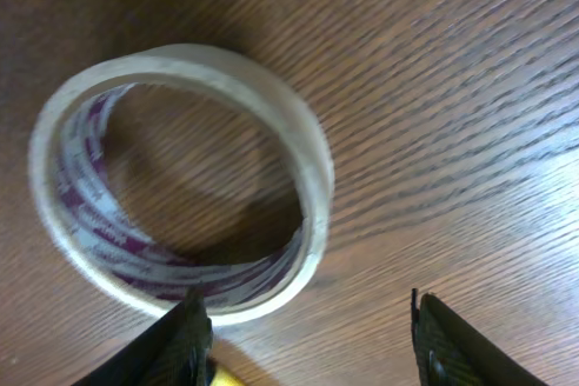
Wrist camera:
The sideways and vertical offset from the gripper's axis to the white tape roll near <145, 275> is 6 centimeters to the left and 2 centimeters down.
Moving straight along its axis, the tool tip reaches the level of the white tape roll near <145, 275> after 4 centimeters.
